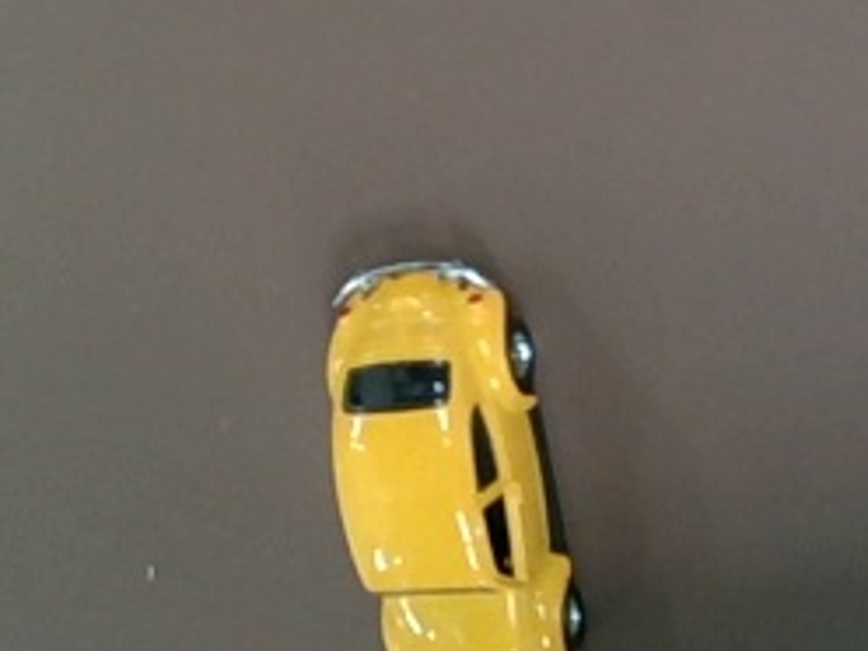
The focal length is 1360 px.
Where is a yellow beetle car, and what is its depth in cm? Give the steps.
Position in the image: (449, 509)
Opposite edges: (337, 499), (547, 460)
Size in pixels = √((547 - 337)² + (499 - 460)²) = 214 px
Physical size ≈ 5.0 cm
Depth = focal length × physical size / size in pixels = 1360 × 5.0 / 214 = 31.8 cm
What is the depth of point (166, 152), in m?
0.335
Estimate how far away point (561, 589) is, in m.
0.323
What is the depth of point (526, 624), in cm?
31.6
